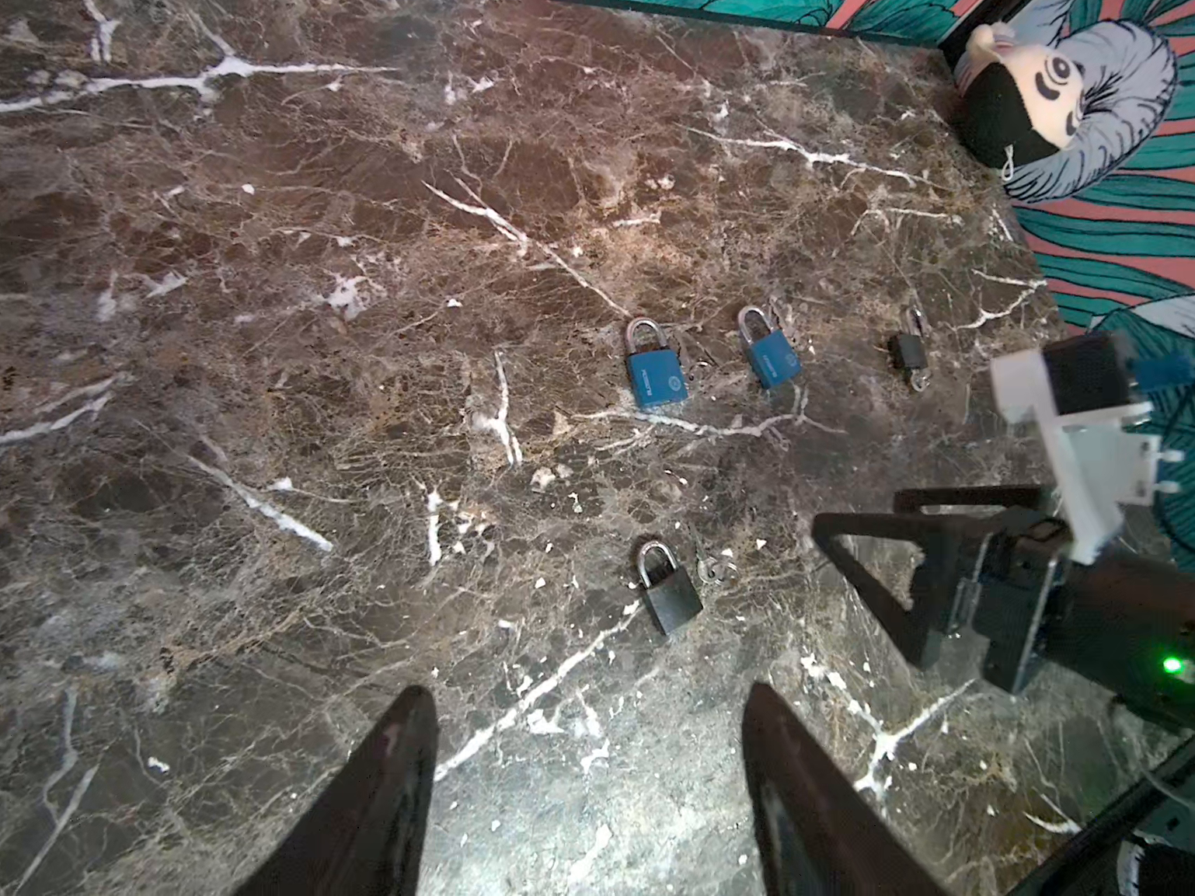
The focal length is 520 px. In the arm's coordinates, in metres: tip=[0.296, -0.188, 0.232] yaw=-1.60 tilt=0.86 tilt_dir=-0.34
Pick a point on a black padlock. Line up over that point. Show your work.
Black padlock: at (669, 594)
Going straight down, the gripper lands at: (450, 647)
Offset right in the picture: about 0.130 m
Offset up in the picture: about 0.027 m
Picture right, in the arm's axes = (cos(yaw), sin(yaw)) = (cos(-1.60), sin(-1.60)) = (-0.029, -1.000)
Picture up, in the arm's axes = (-sin(yaw), cos(yaw)) = (1.000, -0.029)
Move = offset right * picture right + offset up * picture up = 0.130 * (-0.029, -1.000) + 0.027 * (1.000, -0.029) = (0.023, -0.131) m
Target = tip + move = (0.296, -0.188) + (0.023, -0.131) = (0.319, -0.319) m
Distance to move = sqrt(0.023^2 + (-0.131)^2) = 0.133 m
Lined up to begin with (within 0.02 m)? 0.133 >= 0.02, so no
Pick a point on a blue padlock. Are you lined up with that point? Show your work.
Blue padlock: at (657, 376)
Going straight down, the gripper lands at: (450, 647)
Offset right in the picture: about 0.125 m
Offset up in the picture: about 0.161 m
Picture right, in the arm's axes = (cos(yaw), sin(yaw)) = (cos(-1.60), sin(-1.60)) = (-0.029, -1.000)
Picture up, in the arm's axes = (-sin(yaw), cos(yaw)) = (1.000, -0.029)
Move = offset right * picture right + offset up * picture up = 0.125 * (-0.029, -1.000) + 0.161 * (1.000, -0.029) = (0.157, -0.130) m
Target = tip + move = (0.296, -0.188) + (0.157, -0.130) = (0.453, -0.318) m
Distance to move = sqrt(0.157^2 + (-0.130)^2) = 0.204 m
Lined up (within 0.02 m)? 0.204 >= 0.02, so no
